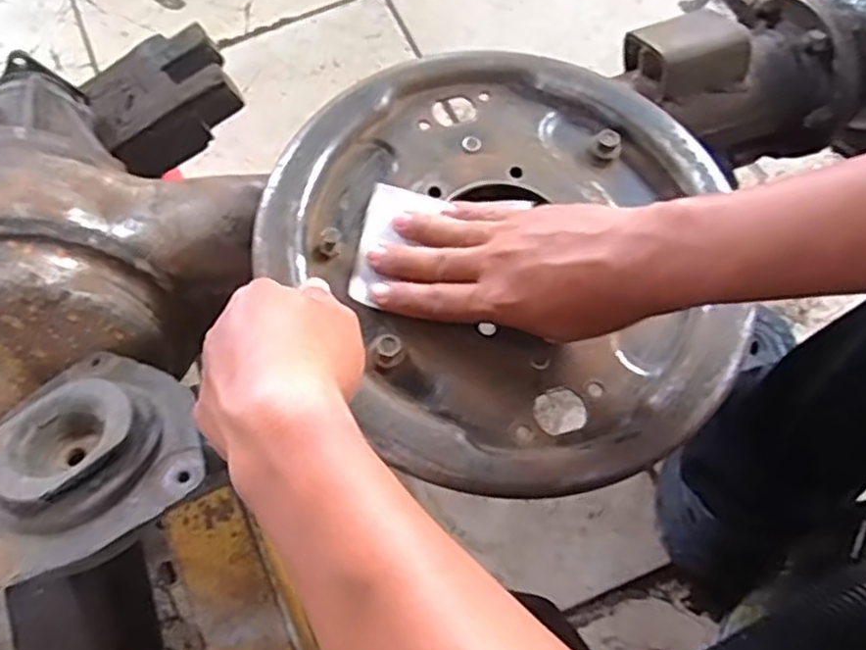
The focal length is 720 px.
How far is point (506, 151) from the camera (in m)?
0.432
